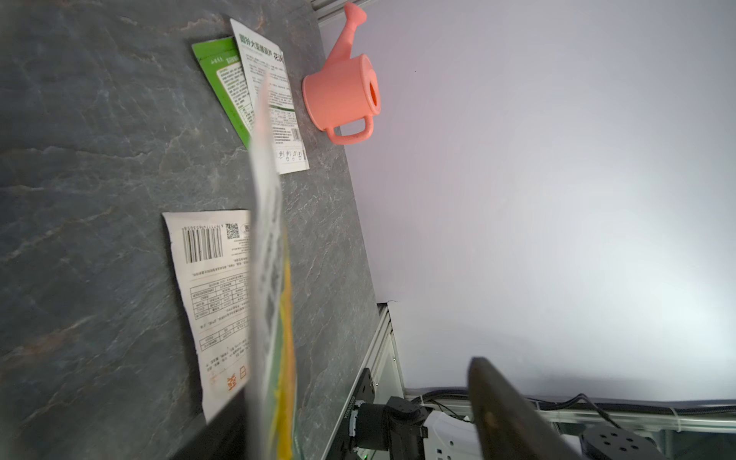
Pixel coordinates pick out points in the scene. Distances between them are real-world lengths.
| direct distance point 92,40–point 528,97 | 26.1 inches |
| lens-to-point 496,401 distance | 3.0 inches |
| camera depth of point 376,382 | 23.1 inches |
| range to point 419,29 | 22.7 inches |
| depth offset point 528,97 relative to point 104,335 | 15.0 inches |
| point 125,179 camera range | 7.7 inches |
| distance from camera to point 92,40 | 7.4 inches |
